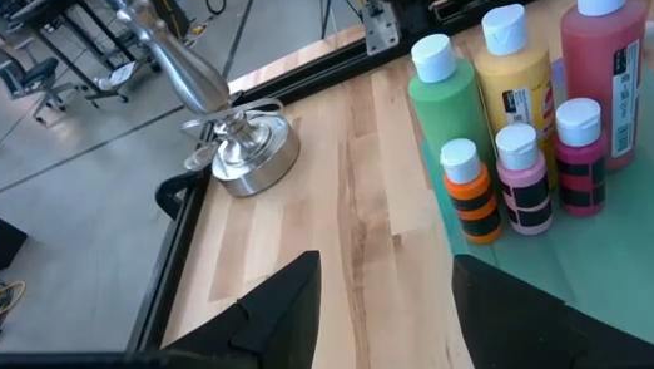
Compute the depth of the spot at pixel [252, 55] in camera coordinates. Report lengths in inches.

133.0 inches

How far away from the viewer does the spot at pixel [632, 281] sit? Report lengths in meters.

0.269 meters

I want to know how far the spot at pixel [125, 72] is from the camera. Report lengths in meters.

3.982 meters

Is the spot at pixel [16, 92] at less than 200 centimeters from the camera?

no

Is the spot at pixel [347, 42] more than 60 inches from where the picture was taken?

no

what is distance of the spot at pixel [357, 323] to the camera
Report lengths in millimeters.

351 millimeters

